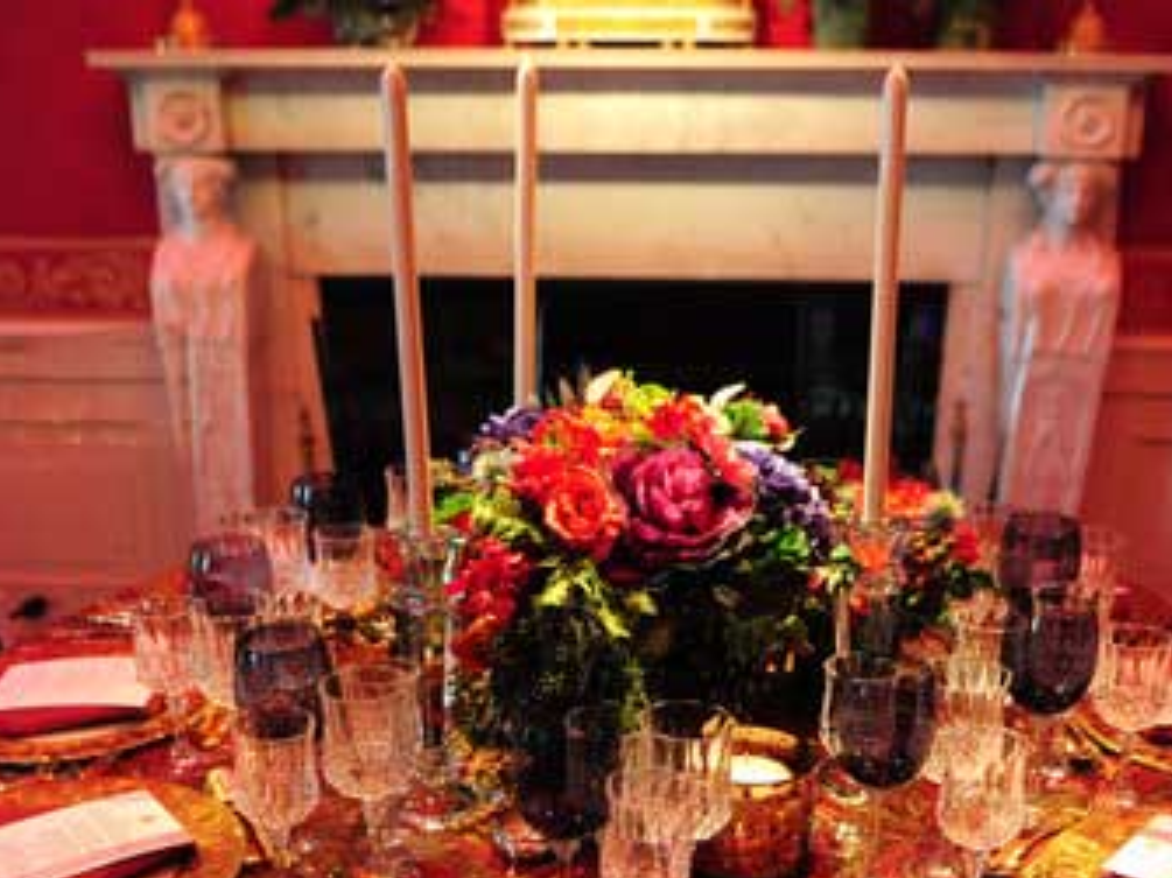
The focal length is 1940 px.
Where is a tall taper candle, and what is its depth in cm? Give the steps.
Location: (407, 299)
Opposite edges: (393, 64), (421, 533)
Span in the image = sqrt((421 - 393)^2 + (533 - 64)^2) = 470 px
Real span ≈ 39.9 cm
Distance from the camera = focal length * real span / span in the image = 1940 * 39.9 / 470 = 164.7 cm
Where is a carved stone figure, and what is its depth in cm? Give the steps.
Location: (208, 334)
Opposite edges: (194, 155), (215, 526)
Span in the image = sqrt((215 - 194)^2 + (526 - 155)^2) = 372 px
Real span ≈ 65.7 cm
Distance from the camera = focal length * real span / span in the image = 1940 * 65.7 / 372 = 342.6 cm
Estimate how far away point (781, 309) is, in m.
3.642
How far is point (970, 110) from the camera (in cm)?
324.7
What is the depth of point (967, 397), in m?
3.602
